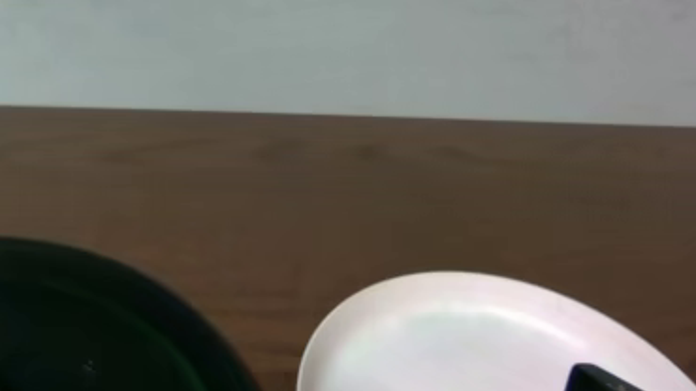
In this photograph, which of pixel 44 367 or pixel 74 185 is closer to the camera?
pixel 44 367

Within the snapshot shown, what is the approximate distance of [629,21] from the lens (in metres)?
0.620

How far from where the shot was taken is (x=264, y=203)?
469 millimetres

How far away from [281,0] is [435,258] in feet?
0.939

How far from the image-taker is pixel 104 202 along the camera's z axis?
44.4 centimetres

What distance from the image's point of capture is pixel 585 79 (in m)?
0.646

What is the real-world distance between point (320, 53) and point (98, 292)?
340 mm

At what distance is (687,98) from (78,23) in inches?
23.85

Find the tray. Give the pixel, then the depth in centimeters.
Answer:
(104, 279), 34.9 centimeters

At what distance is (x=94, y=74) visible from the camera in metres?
0.574

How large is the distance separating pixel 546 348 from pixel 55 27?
19.49 inches

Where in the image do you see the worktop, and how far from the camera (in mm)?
(217, 172), 505 mm

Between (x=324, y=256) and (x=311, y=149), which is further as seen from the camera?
(x=311, y=149)

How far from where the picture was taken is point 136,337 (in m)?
0.323

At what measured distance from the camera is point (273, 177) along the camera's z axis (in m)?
0.506

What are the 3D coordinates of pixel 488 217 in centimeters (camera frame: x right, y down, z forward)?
(10.4, 1.6, 48.9)

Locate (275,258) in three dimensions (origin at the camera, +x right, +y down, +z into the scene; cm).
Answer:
(-5.0, 4.2, 41.0)

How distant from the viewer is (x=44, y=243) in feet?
1.193

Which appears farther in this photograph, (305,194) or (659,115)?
(659,115)

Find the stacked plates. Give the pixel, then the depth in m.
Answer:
(495, 384), 0.329 m
